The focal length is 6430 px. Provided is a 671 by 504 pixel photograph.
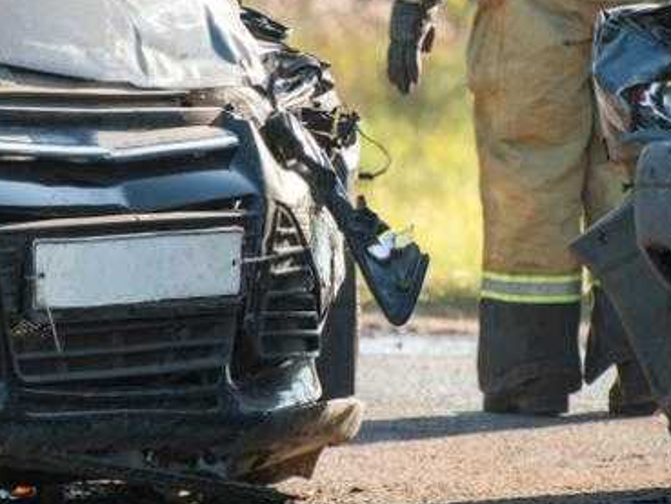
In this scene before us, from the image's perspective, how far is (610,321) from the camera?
1494cm

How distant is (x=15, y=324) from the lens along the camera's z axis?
35.5 feet

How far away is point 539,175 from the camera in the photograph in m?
15.8

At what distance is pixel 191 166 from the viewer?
11374mm

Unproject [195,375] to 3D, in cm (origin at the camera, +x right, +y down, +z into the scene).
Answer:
(-25, 22, 1137)

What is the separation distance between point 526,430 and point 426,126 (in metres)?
21.4

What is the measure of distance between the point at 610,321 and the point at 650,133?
3107mm

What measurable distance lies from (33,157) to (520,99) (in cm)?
499

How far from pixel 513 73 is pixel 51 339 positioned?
16.3 ft

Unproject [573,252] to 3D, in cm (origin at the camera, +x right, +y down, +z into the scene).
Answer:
(46, 0, 1248)

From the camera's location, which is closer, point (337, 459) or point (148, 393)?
point (148, 393)

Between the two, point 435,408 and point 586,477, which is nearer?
point 586,477

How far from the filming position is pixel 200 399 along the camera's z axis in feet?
37.2

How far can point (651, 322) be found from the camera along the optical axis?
1239 cm

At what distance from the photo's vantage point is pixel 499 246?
15.9m

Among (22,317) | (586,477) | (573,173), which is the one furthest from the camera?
(573,173)

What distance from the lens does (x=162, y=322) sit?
11229mm

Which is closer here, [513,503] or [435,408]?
[513,503]

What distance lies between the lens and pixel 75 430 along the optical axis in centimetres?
1101

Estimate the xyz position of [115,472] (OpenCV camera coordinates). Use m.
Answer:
(-0.38, 0.38, 11.15)

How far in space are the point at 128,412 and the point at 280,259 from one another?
0.65 meters

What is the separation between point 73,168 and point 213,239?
376 mm

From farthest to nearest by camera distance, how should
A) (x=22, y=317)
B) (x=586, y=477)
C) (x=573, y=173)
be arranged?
(x=573, y=173)
(x=586, y=477)
(x=22, y=317)
